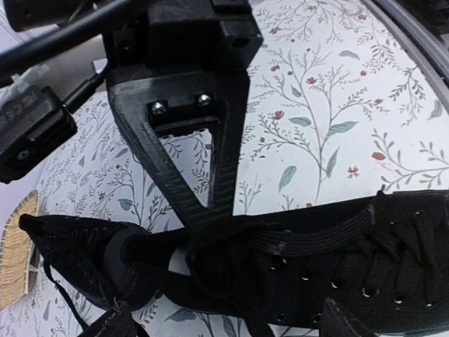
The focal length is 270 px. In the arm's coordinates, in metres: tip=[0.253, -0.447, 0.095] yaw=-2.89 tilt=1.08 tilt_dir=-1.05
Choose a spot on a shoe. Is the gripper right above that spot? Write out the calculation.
Shoe: at (82, 247)
Where the gripper would land: (266, 321)
Error right in the image ≈ -0.174 m
Error up in the image ≈ 0.062 m
Image right, in the arm's axes = (cos(yaw), sin(yaw)) = (cos(-2.89), sin(-2.89)) = (-0.969, -0.249)
Image up, in the arm's axes = (-sin(yaw), cos(yaw)) = (0.249, -0.969)
Move = error right × image right + error up × image up = -0.174 × (-0.969, -0.249) + 0.062 × (0.249, -0.969) = (0.184, -0.017) m
New position = tip + move = (0.253, -0.447) + (0.184, -0.017) = (0.437, -0.464) m
Length of the move = √(0.184² + (-0.017)²) = 0.185 m
Lined up (within 0.02 m)? 0.185 ≥ 0.02, so no
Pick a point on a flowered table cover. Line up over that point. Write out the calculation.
Flowered table cover: at (347, 121)
Where the gripper would land: (266, 321)
Error right in the image ≈ 0.076 m
Error up in the image ≈ 0.156 m
Image right, in the arm's axes = (cos(yaw), sin(yaw)) = (cos(-2.89), sin(-2.89)) = (-0.969, -0.249)
Image up, in the arm's axes = (-sin(yaw), cos(yaw)) = (0.249, -0.969)
Move = error right × image right + error up × image up = 0.076 × (-0.969, -0.249) + 0.156 × (0.249, -0.969) = (-0.035, -0.170) m
New position = tip + move = (0.253, -0.447) + (-0.035, -0.170) = (0.218, -0.617) m
Length of the move = √((-0.035)² + (-0.170)²) = 0.174 m
Already lined up (within 0.02 m)? 0.174 ≥ 0.02, so no
